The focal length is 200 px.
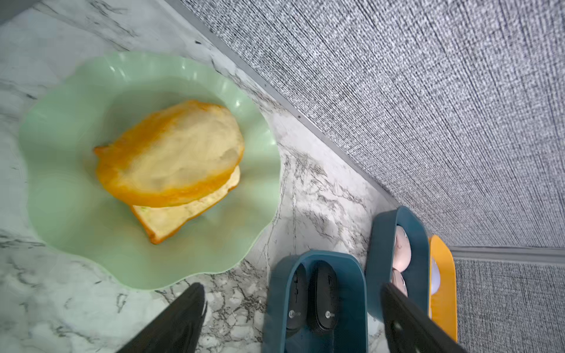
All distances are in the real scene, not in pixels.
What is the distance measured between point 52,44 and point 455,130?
0.592 meters

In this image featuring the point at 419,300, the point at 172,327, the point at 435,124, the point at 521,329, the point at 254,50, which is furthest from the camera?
the point at 521,329

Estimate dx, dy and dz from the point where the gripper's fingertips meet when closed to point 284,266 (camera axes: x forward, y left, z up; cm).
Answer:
(17.1, 0.5, -6.0)

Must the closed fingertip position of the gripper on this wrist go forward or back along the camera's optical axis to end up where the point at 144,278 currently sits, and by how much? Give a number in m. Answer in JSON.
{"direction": "forward", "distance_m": 0.077}

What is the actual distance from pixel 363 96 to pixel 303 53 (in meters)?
0.133

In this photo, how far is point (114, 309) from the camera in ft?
0.632

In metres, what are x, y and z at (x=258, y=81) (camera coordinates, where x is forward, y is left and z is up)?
(0.377, 0.056, 0.177)

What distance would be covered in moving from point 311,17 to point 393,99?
195mm

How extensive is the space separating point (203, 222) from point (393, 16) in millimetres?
360

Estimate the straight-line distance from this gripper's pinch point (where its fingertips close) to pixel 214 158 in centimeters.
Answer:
14.5

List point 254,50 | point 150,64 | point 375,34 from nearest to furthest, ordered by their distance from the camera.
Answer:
point 150,64, point 375,34, point 254,50

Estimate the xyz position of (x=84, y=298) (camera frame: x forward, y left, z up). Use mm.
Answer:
(183, 189, -103)

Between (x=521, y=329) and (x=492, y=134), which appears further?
(x=521, y=329)

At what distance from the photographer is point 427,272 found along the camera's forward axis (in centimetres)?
45.9

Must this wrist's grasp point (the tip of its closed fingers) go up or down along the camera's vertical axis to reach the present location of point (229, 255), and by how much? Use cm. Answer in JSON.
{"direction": "down", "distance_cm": 2.8}

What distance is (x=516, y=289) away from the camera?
24.25 inches

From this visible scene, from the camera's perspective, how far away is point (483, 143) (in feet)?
1.255

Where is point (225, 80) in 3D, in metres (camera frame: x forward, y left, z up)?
(0.247, 0.078, 0.116)

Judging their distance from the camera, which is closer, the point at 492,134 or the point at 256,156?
the point at 256,156

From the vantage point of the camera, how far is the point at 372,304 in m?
0.371

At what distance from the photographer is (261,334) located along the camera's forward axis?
272 mm

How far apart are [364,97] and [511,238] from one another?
67.4cm

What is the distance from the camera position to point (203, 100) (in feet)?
0.791

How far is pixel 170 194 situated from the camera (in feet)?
0.590

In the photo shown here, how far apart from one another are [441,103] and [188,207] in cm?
42.7

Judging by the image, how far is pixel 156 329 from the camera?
6.6 centimetres
